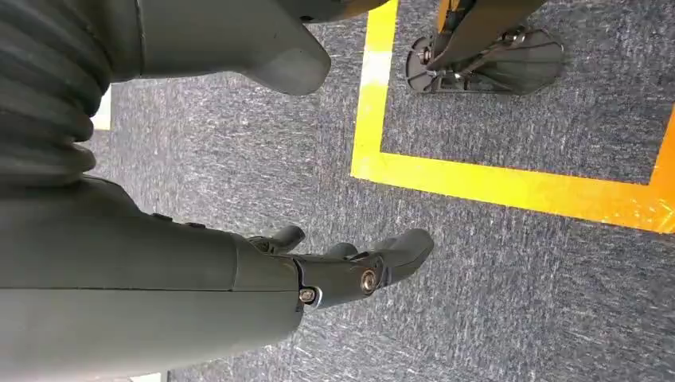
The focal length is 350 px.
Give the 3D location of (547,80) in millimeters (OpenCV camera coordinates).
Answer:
(312, -168, 509)

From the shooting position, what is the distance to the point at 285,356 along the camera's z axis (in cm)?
87.6

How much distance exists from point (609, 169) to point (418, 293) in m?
0.37

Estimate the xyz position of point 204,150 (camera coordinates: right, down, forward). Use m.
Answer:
(-0.381, -0.122, 0.984)

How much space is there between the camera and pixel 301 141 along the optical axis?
2.576ft

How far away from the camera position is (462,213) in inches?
23.69

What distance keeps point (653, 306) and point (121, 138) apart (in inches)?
58.90

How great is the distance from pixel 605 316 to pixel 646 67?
0.35 meters

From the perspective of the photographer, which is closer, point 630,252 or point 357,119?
point 630,252

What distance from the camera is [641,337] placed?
47.8 centimetres

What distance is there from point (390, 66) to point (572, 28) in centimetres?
28.6

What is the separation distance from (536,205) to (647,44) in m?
0.25

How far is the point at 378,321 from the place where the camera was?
2.345 feet

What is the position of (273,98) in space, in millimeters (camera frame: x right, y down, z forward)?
(-155, -228, 824)

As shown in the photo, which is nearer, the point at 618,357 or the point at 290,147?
the point at 618,357

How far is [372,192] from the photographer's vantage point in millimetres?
694

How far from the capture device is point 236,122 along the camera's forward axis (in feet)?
2.95

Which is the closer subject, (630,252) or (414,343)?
(630,252)

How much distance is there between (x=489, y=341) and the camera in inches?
23.37

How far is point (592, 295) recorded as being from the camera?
1.659 ft

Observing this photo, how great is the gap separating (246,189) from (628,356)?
81.1 cm
